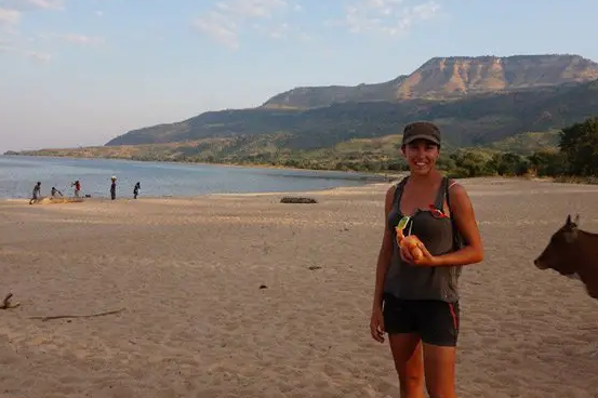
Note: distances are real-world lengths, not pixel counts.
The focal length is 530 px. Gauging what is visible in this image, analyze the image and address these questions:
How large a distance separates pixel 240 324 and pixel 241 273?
3790mm

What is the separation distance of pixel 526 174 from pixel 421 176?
57249 millimetres

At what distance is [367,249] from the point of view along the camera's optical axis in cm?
1385

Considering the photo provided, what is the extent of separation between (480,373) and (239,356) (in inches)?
102

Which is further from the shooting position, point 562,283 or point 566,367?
point 562,283

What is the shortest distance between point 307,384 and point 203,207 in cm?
2592

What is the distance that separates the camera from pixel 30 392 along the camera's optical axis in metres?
5.12

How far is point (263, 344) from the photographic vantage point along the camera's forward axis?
21.4 feet

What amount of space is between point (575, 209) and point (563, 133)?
3848 cm

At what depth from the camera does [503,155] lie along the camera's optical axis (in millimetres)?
68133

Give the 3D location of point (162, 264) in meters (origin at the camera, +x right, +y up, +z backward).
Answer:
(-3.06, -1.47, -12.41)

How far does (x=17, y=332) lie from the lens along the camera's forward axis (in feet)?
23.4

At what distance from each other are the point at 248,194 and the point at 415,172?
4163 cm

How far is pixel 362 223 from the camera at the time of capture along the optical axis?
1988 centimetres

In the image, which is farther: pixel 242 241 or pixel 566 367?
pixel 242 241

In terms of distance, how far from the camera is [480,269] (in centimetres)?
1068

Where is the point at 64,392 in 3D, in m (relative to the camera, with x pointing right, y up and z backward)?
(-2.12, -1.75, -5.12)

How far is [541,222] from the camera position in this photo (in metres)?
17.9

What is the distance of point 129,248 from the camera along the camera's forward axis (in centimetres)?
1518

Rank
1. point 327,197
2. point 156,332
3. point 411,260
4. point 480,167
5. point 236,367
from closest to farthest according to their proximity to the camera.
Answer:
point 411,260 → point 236,367 → point 156,332 → point 327,197 → point 480,167

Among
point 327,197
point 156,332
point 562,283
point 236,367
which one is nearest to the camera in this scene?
point 236,367

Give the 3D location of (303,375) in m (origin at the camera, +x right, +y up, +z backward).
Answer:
(0.05, -1.75, -5.40)

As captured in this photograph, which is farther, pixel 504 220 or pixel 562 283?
pixel 504 220
